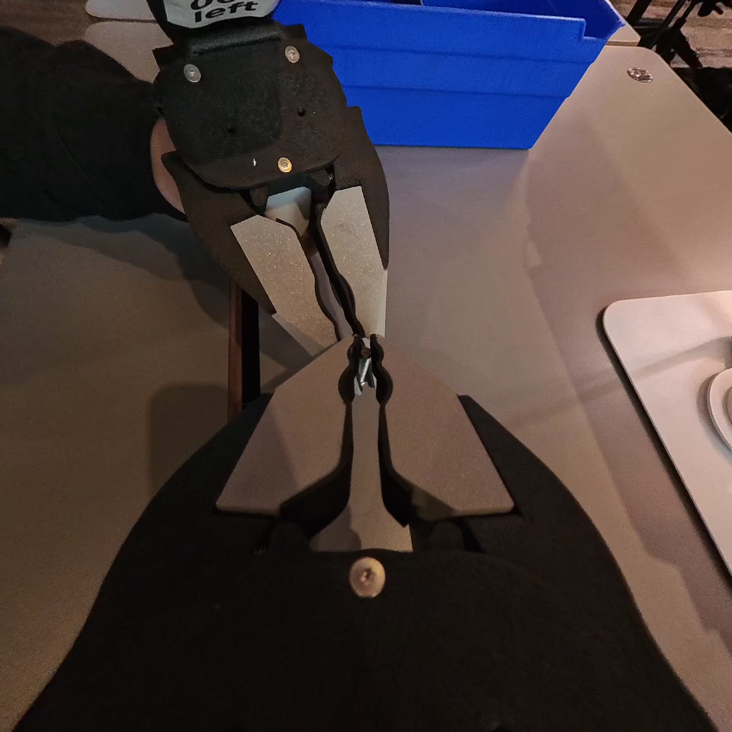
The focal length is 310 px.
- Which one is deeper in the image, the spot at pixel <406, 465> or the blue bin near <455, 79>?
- The blue bin near <455, 79>.
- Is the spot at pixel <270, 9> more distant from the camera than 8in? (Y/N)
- N.
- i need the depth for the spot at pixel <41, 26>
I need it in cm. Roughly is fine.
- 158cm.
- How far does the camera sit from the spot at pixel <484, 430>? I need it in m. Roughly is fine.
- 0.08m.
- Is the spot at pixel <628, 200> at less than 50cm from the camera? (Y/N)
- Y.
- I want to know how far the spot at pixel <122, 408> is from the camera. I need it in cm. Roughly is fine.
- 19cm.
